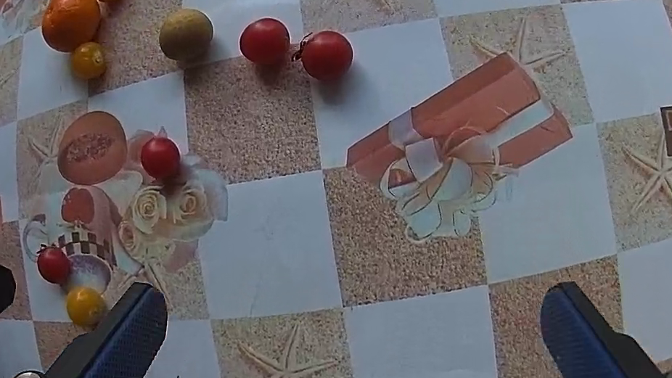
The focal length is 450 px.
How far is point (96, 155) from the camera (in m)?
0.22
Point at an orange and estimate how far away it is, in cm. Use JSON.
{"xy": [70, 19], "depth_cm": 19.8}
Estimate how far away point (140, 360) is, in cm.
9.2
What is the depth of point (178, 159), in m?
0.20
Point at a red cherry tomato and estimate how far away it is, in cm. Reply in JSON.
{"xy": [263, 43], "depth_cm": 19.6}
